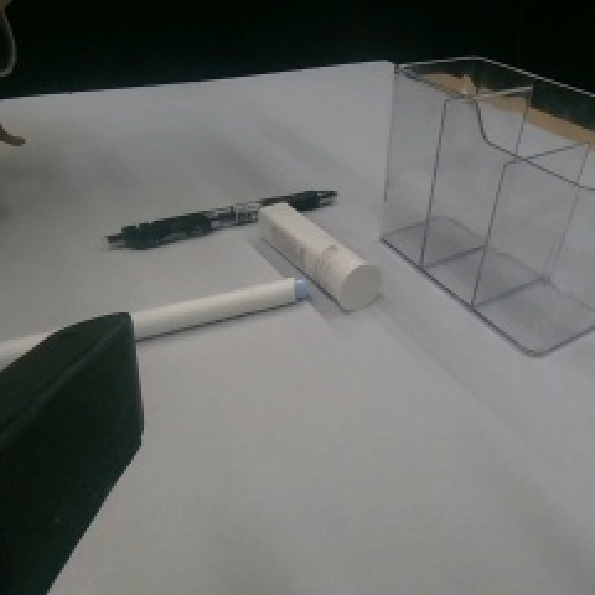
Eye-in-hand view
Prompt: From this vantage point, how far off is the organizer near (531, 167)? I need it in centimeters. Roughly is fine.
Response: Roughly 22 centimeters from the viewpoint.

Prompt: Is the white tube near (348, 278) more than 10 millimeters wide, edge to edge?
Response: Yes

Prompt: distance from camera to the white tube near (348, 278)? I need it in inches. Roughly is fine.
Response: Roughly 10 inches from the viewpoint.

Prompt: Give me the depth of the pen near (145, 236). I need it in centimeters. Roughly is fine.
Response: Estimated at 31 centimeters.

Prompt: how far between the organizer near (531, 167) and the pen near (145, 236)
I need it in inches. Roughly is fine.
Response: Straight line: 8 inches.

